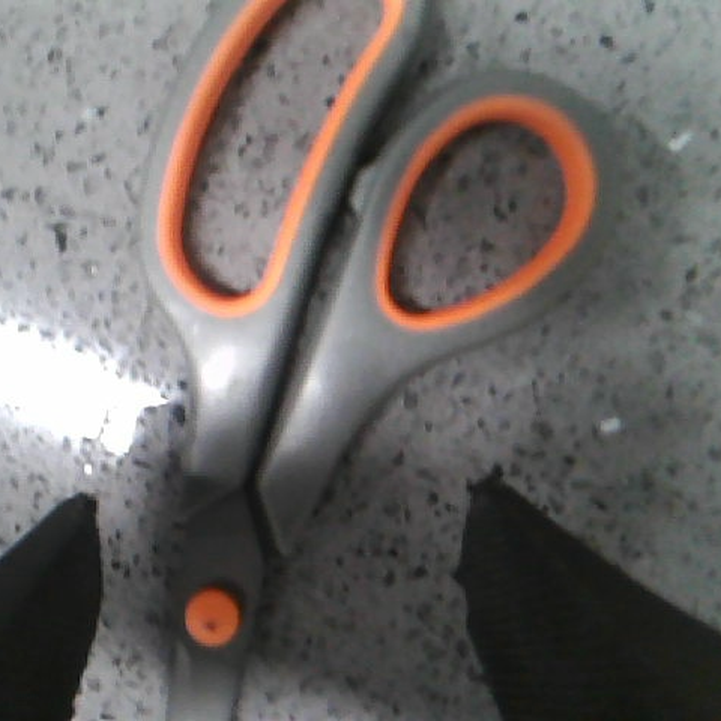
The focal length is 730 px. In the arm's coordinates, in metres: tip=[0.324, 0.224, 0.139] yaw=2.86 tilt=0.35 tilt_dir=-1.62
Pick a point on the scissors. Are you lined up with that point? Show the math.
Scissors: pixel (274, 421)
Where the gripper would land: (295, 519)
Gap right in the picture ≈ -0.003 m
Gap up in the picture ≈ 0.018 m
Picture right, in the arm's axes = (cos(yaw), sin(yaw)) = (cos(2.86), sin(2.86)) = (-0.961, 0.278)
Picture up, in the arm's axes = (-sin(yaw), cos(yaw)) = (-0.278, -0.961)
Move = gap right · picture right + gap up · picture up = -0.003 · (-0.961, 0.278) + 0.018 · (-0.278, -0.961) = (-0.002, -0.018) m
Target = tip + move = (0.324, 0.224) + (-0.002, -0.018) = (0.322, 0.206) m
Length of the move = √((-0.002)² + (-0.018)²) = 0.018 m
Lined up (within 0.02 m)? 0.018 < 0.02, so yes
